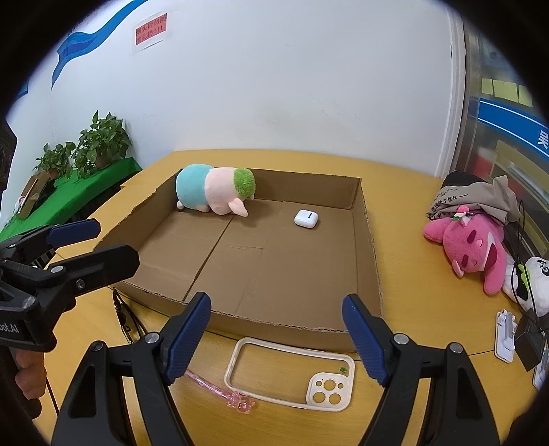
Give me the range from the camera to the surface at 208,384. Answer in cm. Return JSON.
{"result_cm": 19.3}
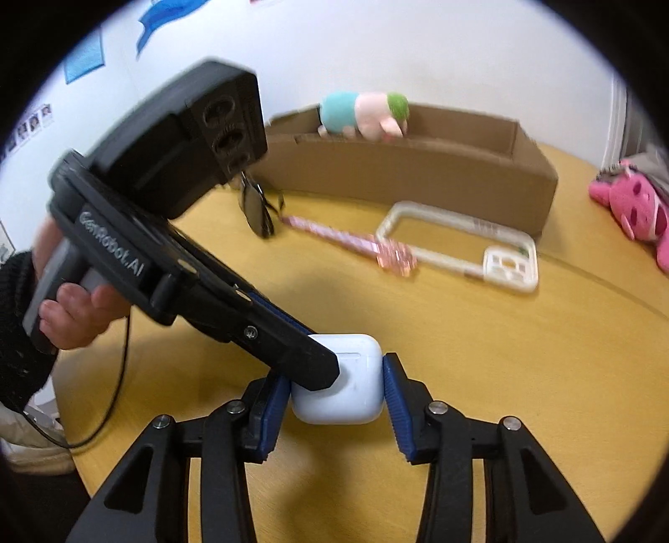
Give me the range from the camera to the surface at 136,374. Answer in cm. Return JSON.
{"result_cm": 15.5}
